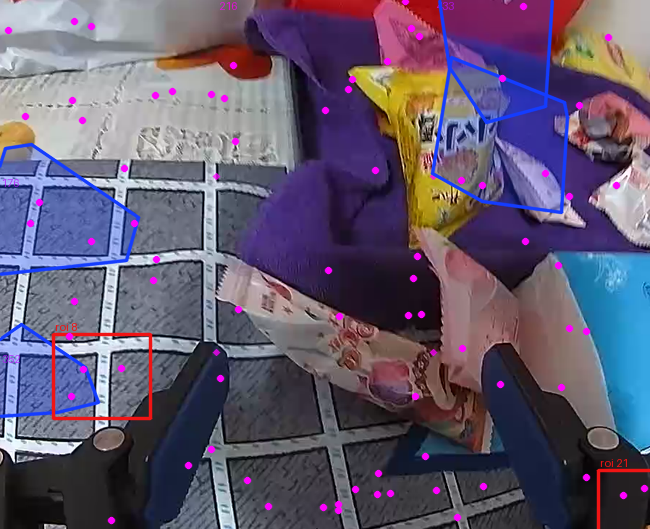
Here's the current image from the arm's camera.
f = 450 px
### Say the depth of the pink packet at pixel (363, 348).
148 mm.

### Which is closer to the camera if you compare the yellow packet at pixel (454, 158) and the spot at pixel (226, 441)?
The spot at pixel (226, 441).

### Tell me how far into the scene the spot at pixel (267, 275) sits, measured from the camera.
158 mm.

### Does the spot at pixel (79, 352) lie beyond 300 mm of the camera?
No.

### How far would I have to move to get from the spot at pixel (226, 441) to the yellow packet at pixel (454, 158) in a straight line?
147 mm.

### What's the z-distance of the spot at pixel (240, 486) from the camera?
142 mm.

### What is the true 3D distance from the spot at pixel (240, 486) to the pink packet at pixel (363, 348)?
67 mm.

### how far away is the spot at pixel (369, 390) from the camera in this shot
143 mm.

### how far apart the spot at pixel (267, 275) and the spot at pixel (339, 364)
42 mm.

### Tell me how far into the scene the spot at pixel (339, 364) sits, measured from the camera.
140 mm.

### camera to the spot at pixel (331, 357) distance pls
140 mm.

